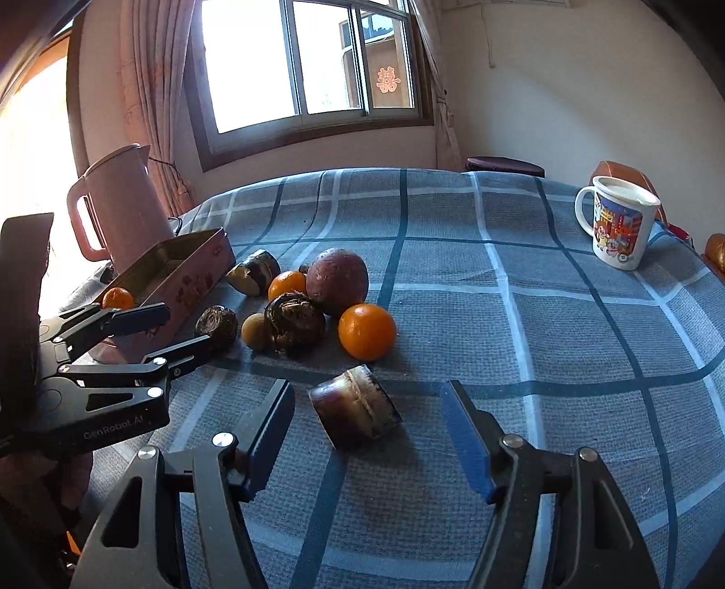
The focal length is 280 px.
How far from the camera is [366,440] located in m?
0.124

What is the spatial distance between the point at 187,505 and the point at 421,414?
14.8cm

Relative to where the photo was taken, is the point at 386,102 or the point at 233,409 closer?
the point at 233,409

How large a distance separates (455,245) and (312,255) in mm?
162

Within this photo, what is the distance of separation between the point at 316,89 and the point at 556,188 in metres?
1.565

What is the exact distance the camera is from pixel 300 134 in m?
1.212

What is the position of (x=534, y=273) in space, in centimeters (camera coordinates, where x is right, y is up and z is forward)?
(16.7, 3.8, 23.9)

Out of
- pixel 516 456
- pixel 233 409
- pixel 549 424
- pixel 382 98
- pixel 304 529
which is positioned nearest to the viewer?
pixel 516 456

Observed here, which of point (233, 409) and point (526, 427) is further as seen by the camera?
point (233, 409)

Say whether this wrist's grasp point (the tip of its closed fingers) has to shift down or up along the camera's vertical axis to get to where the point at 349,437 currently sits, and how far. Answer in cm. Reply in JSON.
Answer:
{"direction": "down", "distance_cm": 2.2}

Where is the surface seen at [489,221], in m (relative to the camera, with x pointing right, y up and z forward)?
(0.166, 0.121, 0.333)

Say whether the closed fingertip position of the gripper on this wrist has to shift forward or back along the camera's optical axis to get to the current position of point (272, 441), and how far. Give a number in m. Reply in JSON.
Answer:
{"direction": "back", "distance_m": 0.047}

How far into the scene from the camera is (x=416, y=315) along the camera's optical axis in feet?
0.694

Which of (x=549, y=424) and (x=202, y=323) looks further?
(x=202, y=323)

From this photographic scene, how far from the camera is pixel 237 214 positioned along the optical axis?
0.441m

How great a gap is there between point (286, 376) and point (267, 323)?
0.125ft

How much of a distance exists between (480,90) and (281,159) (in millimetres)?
1865

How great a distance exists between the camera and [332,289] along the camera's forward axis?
192 mm

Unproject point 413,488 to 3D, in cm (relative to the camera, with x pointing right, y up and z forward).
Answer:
(2.3, -8.5, 11.4)

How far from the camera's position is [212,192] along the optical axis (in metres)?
1.027

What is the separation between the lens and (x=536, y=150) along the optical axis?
5.563ft

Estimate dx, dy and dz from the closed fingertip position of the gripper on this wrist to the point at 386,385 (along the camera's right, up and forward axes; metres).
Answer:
(0.011, -0.009, 0.036)

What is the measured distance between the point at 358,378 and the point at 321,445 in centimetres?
4.7

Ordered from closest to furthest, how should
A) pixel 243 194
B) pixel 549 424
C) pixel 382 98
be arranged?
pixel 549 424, pixel 243 194, pixel 382 98

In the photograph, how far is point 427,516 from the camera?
0.332ft

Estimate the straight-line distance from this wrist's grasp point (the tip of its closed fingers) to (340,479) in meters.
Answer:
0.050

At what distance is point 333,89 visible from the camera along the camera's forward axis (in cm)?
131.4
